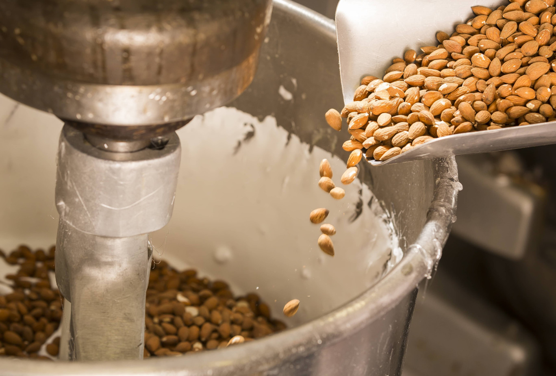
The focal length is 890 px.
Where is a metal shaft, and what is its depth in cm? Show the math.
Location: (109, 238)
Endpoints: (100, 359), (117, 145)
Size in the image = √((117 − 100)² + (359 − 145)²) = 215 px
Real size ≈ 21.0 cm
Depth = focal length × real size / size in the image = 890 × 21.0 / 215 = 86.9 cm
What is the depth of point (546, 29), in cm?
106.6
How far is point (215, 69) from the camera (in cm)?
75.1
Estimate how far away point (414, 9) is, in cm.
111.0
